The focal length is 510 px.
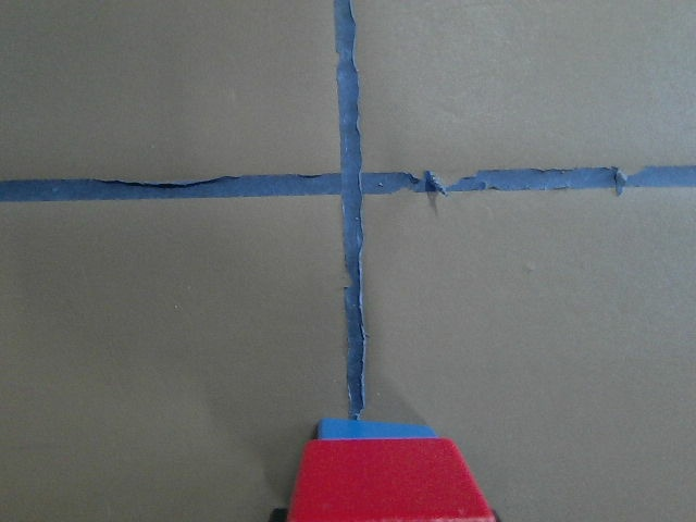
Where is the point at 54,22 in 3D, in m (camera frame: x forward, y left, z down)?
(0.234, 0.137, -0.113)

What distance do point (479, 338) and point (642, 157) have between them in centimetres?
11.6

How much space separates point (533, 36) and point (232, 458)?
23.9 cm

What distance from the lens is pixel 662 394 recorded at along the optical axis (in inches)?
9.05

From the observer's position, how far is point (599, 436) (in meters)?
0.228

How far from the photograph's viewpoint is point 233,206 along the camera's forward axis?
9.06 inches

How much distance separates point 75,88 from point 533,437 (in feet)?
0.859

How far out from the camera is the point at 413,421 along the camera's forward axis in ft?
0.740

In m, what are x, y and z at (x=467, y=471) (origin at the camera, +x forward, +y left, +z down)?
(0.152, -0.036, 0.062)

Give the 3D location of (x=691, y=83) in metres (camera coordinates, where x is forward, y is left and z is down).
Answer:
(0.241, -0.164, -0.087)

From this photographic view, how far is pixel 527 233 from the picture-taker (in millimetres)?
233

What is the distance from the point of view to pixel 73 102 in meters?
0.231

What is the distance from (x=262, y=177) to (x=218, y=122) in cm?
3.3

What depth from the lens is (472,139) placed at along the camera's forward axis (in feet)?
0.773

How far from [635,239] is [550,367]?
0.072 meters

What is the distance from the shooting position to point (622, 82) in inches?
9.43

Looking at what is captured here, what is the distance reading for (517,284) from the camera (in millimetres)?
231

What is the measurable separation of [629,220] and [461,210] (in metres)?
0.079
